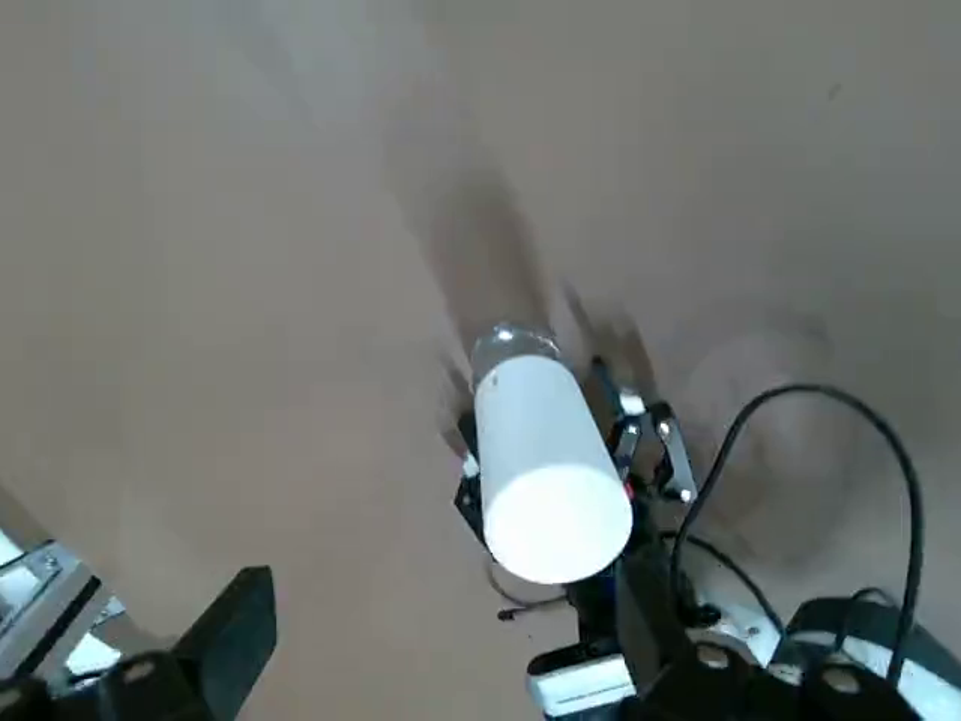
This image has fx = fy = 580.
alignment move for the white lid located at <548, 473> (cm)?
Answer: 3 cm to the right, 0 cm up
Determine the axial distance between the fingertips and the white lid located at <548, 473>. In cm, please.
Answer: ~7 cm
